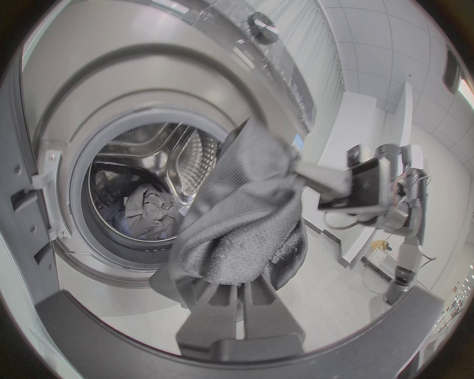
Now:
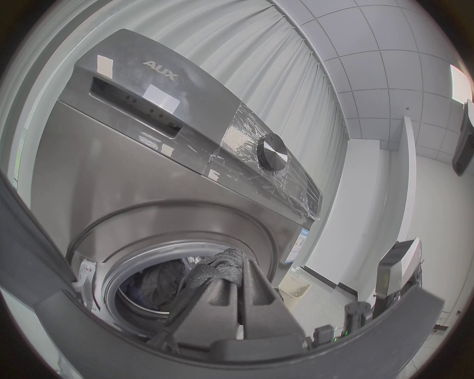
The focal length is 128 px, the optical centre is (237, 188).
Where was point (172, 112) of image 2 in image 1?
out of view
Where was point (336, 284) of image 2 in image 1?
[321, 230]
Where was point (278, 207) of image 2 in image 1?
[272, 90]
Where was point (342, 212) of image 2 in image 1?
[331, 161]
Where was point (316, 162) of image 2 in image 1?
hidden
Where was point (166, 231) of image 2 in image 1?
[145, 86]
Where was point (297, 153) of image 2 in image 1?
hidden
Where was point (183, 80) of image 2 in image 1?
out of view
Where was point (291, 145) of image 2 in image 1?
hidden
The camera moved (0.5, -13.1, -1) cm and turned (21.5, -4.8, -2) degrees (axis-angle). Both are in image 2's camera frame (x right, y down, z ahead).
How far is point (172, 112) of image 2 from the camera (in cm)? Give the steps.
In image 1: out of view, so can't triangulate
Depth by eye ≈ 11.2 cm
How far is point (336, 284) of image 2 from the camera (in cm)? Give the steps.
In image 1: (321, 230)
Lens distortion: too large to triangulate
Depth by eye ≈ 139.5 cm
